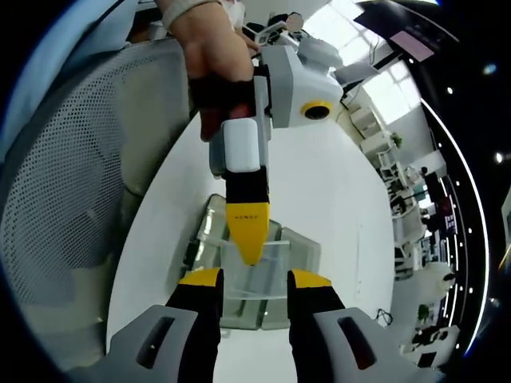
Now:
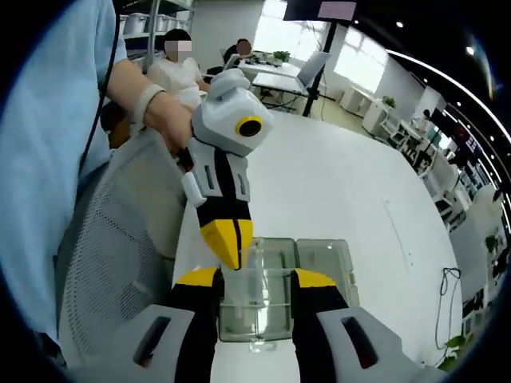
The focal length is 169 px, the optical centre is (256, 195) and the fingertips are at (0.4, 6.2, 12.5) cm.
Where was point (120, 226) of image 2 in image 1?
[94, 138]
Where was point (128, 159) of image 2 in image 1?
[138, 61]
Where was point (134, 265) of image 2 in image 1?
[93, 188]
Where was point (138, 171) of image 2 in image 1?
[142, 82]
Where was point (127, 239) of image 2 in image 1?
[95, 156]
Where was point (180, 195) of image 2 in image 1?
[173, 128]
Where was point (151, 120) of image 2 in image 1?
[183, 25]
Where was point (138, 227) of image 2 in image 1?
[114, 146]
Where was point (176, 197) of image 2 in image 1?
[169, 130]
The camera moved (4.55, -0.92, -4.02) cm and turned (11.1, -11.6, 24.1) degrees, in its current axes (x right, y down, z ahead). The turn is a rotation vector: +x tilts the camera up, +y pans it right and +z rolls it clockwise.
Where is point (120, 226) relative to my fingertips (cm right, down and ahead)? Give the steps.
In image 1: (94, 138)
Lens distortion: too large to triangulate
Depth ≈ 18.8 cm
Right of the camera ≈ -20.1 cm
Down from the camera ≈ 4.6 cm
Offset = (right, down, depth) - fingertips = (-20.1, 4.6, 18.8) - (0.4, 6.2, 12.5) = (-20.5, -1.6, 6.3) cm
Would the fingertips close on that exact spot? no
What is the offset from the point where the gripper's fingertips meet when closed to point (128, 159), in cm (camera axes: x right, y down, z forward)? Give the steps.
In image 1: (138, 61)
Lens distortion: too large to triangulate
Depth ≈ 20.3 cm
Right of the camera ≈ -19.6 cm
Down from the camera ≈ -5.6 cm
Offset = (right, down, depth) - fingertips = (-19.6, -5.6, 20.3) - (0.4, 6.2, 12.5) = (-20.0, -11.8, 7.8) cm
Would the fingertips close on that exact spot? no
